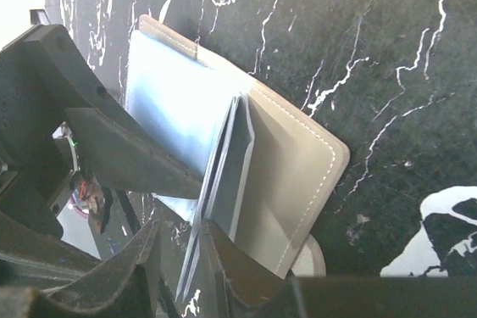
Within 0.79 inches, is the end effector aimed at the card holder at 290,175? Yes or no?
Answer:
No.
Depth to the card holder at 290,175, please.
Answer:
The camera is 5.9 inches from the card holder at 290,175.
